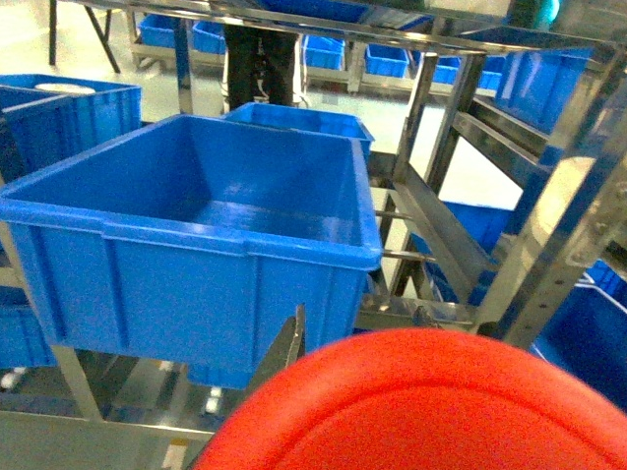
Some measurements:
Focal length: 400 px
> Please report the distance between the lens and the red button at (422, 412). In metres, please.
Around 0.063m.
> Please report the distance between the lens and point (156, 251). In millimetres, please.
Depth: 356mm.
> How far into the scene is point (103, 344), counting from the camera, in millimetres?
I'd say 419mm.
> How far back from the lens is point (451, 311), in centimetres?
Close to 59.9cm.
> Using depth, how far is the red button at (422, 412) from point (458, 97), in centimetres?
About 111.6cm apart.
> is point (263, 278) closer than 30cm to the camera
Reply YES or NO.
NO
